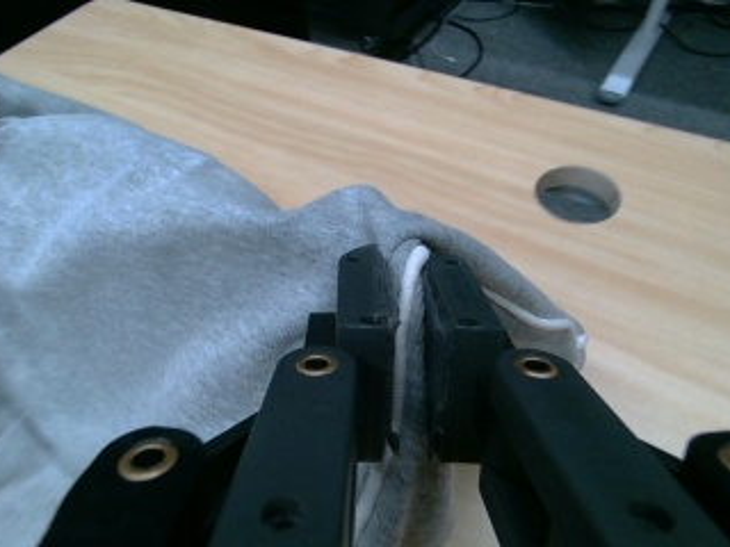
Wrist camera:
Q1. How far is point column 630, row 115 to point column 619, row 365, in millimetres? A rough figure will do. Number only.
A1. 1314

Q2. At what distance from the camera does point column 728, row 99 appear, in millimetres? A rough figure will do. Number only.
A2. 1325

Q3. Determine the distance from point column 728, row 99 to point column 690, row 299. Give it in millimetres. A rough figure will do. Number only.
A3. 1420

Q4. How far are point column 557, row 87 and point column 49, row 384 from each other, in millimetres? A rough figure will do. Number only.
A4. 1512

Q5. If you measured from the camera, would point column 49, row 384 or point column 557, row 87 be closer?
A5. point column 49, row 384

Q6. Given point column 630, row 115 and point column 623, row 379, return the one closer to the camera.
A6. point column 623, row 379

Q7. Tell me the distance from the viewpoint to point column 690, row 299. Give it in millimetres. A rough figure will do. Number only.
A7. 255

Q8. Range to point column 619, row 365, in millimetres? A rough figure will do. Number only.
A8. 238

